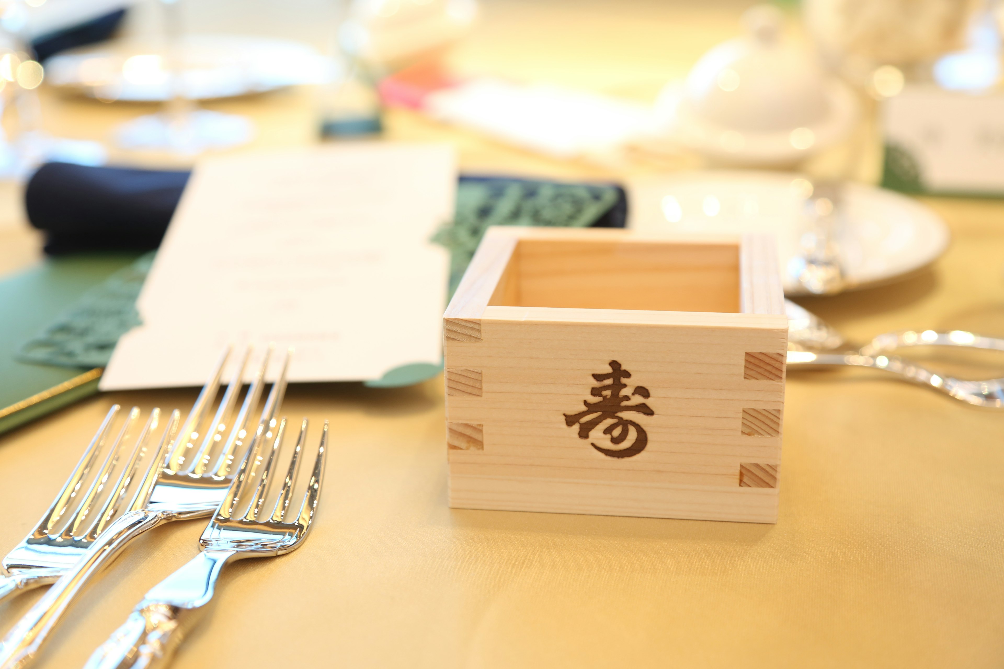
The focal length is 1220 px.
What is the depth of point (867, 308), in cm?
42.7
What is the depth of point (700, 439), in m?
0.32
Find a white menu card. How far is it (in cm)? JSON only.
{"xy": [299, 266], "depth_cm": 41.8}
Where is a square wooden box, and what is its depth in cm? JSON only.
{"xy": [615, 375], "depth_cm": 31.2}
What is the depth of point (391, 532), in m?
0.32
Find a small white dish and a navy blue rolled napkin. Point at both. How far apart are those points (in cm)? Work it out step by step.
Small white dish: at (778, 213), depth: about 48.9 cm
Navy blue rolled napkin: at (156, 198), depth: about 45.9 cm
Offset in the image plane: about 24.1 cm
Depth offset = 48.9 - 45.9 = 3.0 cm
Distance = sqrt(offset in the image plane^2 + depth offset^2) = sqrt(24.1^2 + 3.0^2) = 24.3 cm
